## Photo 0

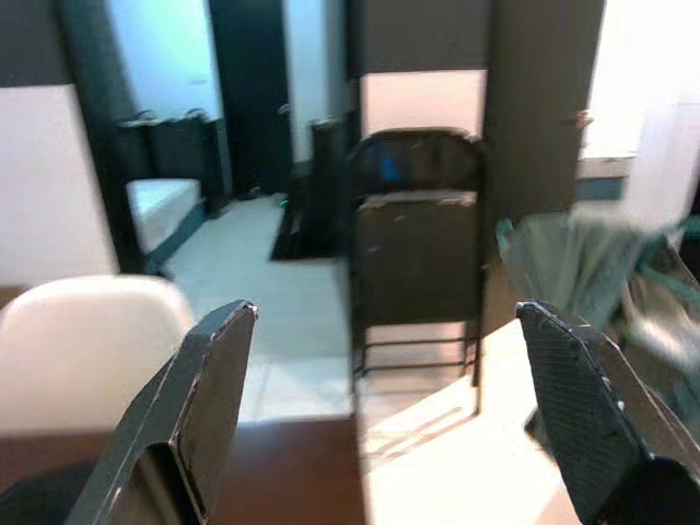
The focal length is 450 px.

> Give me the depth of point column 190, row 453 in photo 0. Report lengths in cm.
7.2 centimeters
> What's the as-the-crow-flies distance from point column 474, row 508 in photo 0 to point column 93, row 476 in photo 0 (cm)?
114.3 centimeters
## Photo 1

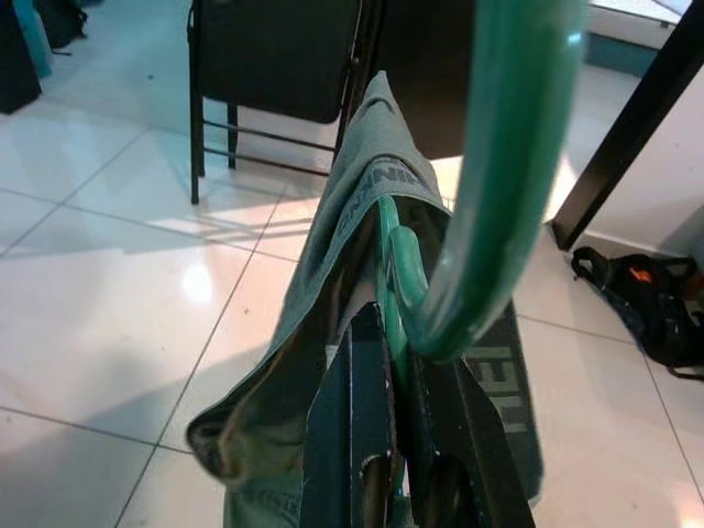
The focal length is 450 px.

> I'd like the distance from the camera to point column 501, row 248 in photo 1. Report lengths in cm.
6.0 centimeters
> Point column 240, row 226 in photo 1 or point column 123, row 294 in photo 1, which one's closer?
point column 123, row 294 in photo 1
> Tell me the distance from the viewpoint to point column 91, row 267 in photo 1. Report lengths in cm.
101.6 centimeters
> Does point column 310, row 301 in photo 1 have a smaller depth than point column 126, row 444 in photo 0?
no
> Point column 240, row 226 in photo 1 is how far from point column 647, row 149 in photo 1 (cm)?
107.8 centimeters
